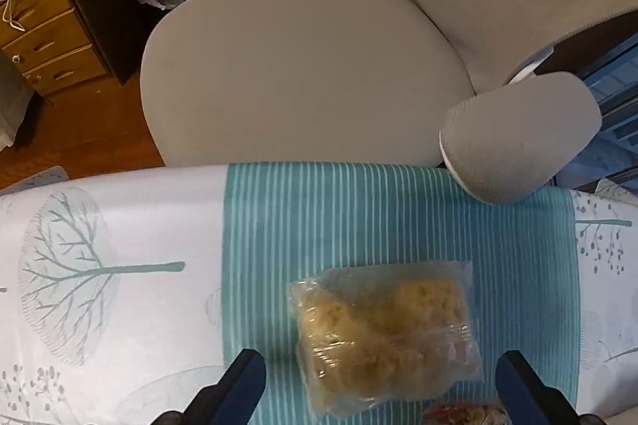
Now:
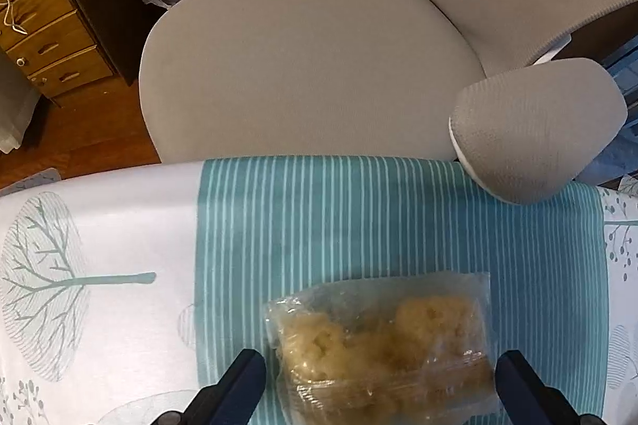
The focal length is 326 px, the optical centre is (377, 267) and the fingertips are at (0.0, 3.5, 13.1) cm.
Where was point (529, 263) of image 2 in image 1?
[506, 255]
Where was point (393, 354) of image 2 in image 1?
[391, 322]
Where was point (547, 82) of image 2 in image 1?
[526, 99]
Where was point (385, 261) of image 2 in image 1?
[384, 251]
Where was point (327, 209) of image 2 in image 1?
[336, 208]
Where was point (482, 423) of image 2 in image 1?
[468, 387]
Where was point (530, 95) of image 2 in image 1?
[511, 110]
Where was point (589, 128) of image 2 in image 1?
[564, 138]
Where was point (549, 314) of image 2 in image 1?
[525, 299]
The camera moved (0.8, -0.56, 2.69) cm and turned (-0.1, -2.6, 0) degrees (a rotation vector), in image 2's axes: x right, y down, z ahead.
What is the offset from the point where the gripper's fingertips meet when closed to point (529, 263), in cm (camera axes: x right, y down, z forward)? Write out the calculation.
Same point in image 1: (506, 255)
Lens distortion: small
Corrected for the turn = (506, 255) rotated by (0.1, 2.6, 0) degrees = (523, 254)
Shift in y = 254 - 263 = -9 px, too small to triangulate
Depth ≈ 15.8 cm
Right of the camera ≈ 8.0 cm
Down from the camera ≈ -0.2 cm
From the fingertips = (right, down, depth) - fingertips = (8.0, -0.2, 15.8) - (0.0, 3.5, 13.1) = (8.0, -3.7, 2.7) cm
Between the fingers? no
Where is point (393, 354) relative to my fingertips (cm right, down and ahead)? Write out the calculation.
Same point in image 1: (391, 322)
Lens distortion: small
Corrected for the turn = (391, 322) rotated by (0.1, 2.6, 0) degrees = (406, 322)
Shift in y = 322 - 354 = -32 px
Pixels from centre = 322 - 267 = 55 px
Depth = (focal length × move down - pixels from centre × move ahead) / shift = (326 × (-0.56) - 55 × 2.69) / (-32) = (-182.56 - 147.95) / (-32) = -330.51 / (-32) = 10.3 cm
Right of the camera = (x - centre x) × depth / focal length = (393 - 377) × 10.3 / 326 = 0.5 cm
Down from the camera = (y - centre y) × depth / focal length = (354 - 267) × 10.3 / 326 = 2.7 cm
From the fingertips = (right, down, depth) - fingertips = (0.5, 2.7, 10.3) - (0.0, 3.5, 13.1) = (0.5, -0.8, -2.8) cm
Between the fingers? maybe
